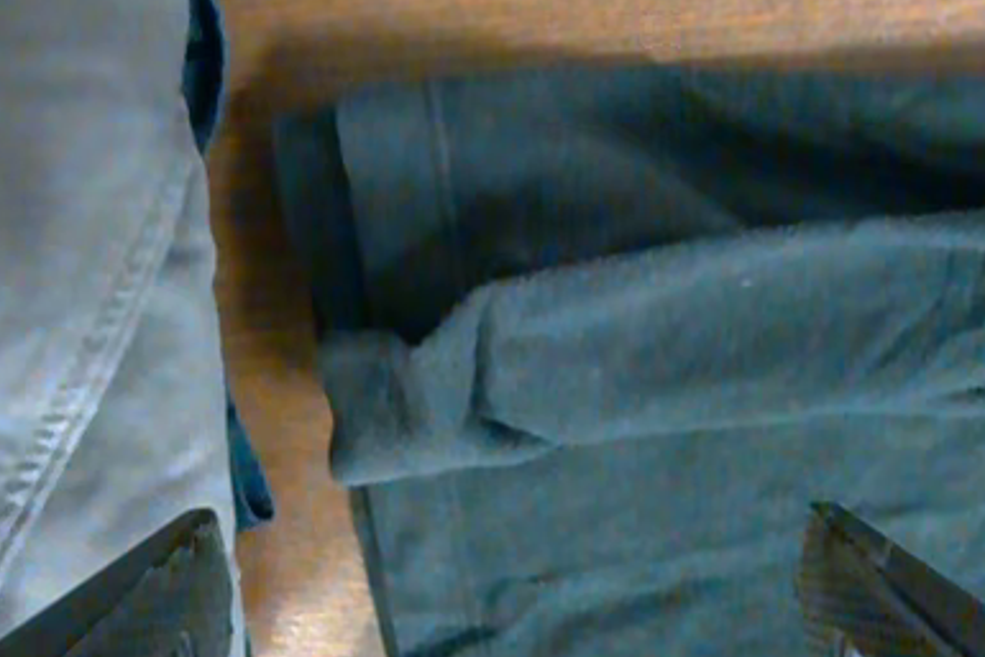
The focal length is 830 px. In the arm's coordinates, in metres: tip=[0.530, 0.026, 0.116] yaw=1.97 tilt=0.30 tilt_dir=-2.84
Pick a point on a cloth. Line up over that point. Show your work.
Cloth: pixel (712, 297)
Spot straight below the gripper: (501, 338)
Offset right in the picture ≈ 0.050 m
Offset up in the picture ≈ 0.008 m
Picture right, in the arm's axes = (cos(yaw), sin(yaw)) = (cos(1.97), sin(1.97)) = (-0.389, 0.921)
Picture up, in the arm's axes = (-sin(yaw), cos(yaw)) = (-0.921, -0.389)
Move = offset right * picture right + offset up * picture up = 0.050 * (-0.389, 0.921) + 0.008 * (-0.921, -0.389) = (-0.027, 0.043) m
New position = tip + move = (0.530, 0.026) + (-0.027, 0.043) = (0.503, 0.069) m
Distance to move = sqrt((-0.027)^2 + 0.043^2) = 0.051 m
Already lined up (within 0.02 m)? 0.051 >= 0.02, so no
